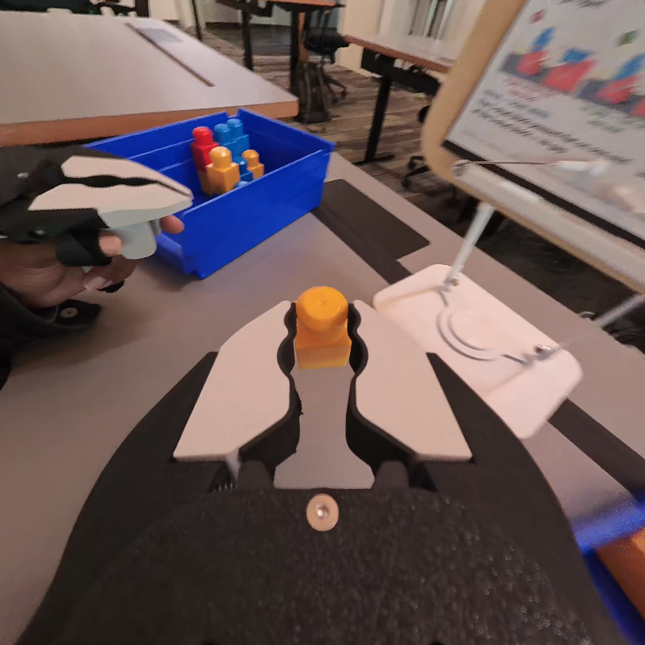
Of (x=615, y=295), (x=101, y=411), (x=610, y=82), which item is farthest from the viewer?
(x=615, y=295)

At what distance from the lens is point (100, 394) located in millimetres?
258

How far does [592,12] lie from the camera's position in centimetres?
18.2

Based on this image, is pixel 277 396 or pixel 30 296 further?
pixel 30 296

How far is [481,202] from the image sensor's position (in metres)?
0.274

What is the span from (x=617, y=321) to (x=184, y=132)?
2019 mm

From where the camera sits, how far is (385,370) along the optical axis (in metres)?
0.086

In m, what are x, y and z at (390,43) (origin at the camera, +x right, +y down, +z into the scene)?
(0.413, -1.689, 1.636)

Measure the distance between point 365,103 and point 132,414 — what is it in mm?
4385

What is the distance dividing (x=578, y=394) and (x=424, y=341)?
177 mm

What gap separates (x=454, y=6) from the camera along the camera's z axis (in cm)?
354.6

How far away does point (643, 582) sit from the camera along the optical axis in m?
0.188

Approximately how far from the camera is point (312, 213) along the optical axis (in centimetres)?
48.4

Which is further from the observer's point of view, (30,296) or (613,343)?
(613,343)

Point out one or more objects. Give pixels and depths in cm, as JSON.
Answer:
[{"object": "single-stud orange block", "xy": [321, 335], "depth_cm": 14.0}, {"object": "tilted board", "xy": [544, 104], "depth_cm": 20.6}]

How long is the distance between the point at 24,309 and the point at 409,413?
29.6 centimetres

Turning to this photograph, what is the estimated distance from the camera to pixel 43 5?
1.698m

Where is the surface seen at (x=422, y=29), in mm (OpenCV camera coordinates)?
(1405, -4131, 3818)
